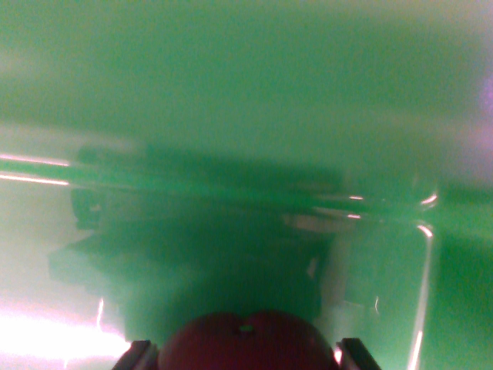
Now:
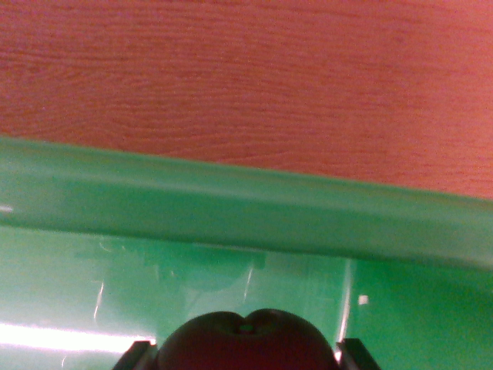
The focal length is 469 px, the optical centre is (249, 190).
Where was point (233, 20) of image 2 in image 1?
out of view
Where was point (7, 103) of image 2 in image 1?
out of view
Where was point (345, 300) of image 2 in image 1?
[419, 306]
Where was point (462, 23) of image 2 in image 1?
out of view
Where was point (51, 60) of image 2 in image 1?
out of view
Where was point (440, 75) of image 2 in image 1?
out of view
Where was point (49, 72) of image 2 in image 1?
out of view
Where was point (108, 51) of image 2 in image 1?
out of view
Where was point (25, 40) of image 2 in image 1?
out of view
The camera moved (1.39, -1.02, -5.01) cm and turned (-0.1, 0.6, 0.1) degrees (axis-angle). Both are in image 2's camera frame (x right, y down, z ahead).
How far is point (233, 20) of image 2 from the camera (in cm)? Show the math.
Same point in image 1: out of view, so can't triangulate
Depth by eye ≈ 19.3 cm
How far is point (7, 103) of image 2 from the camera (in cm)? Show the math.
Same point in image 1: out of view, so can't triangulate
Depth by eye ≈ 18.6 cm
